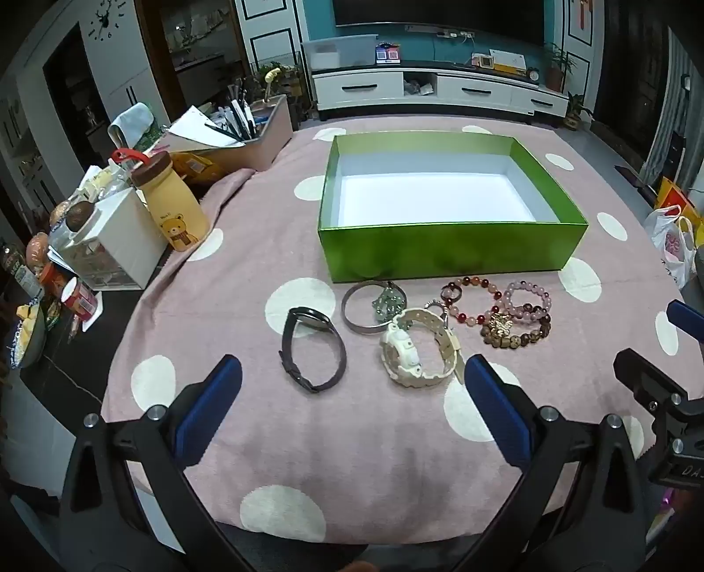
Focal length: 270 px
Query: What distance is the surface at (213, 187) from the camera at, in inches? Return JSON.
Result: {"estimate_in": 15.8}
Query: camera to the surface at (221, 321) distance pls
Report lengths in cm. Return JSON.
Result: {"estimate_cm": 26.0}
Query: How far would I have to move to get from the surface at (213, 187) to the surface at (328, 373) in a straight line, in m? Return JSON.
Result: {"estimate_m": 0.368}
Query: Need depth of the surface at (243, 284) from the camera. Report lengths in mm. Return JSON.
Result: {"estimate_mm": 288}
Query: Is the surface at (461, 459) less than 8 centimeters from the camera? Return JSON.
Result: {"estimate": false}
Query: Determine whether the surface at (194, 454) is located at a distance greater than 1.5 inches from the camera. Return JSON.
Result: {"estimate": true}
